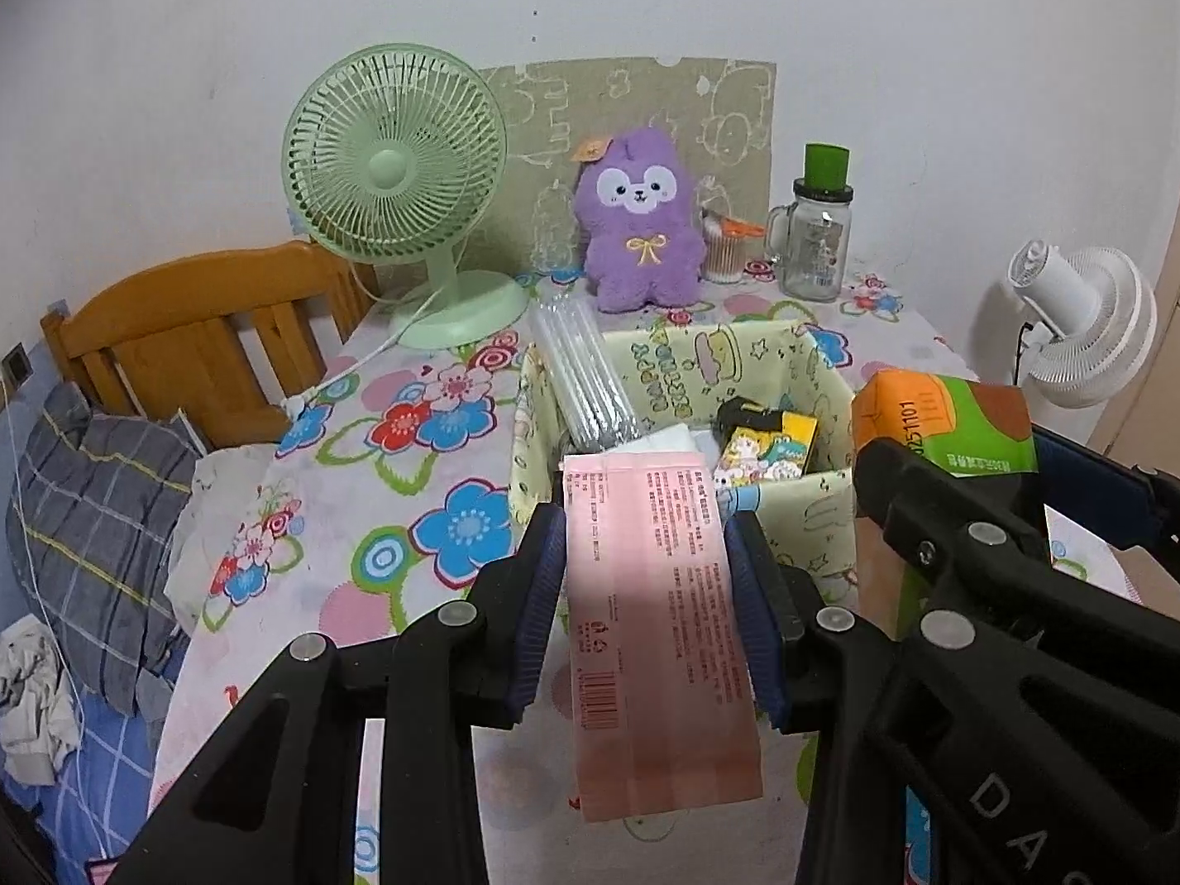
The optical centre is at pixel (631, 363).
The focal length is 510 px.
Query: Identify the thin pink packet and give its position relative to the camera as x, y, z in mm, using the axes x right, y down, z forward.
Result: (4, 62, 95)
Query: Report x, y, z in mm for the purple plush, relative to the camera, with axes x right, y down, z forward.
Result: (-4, -213, 539)
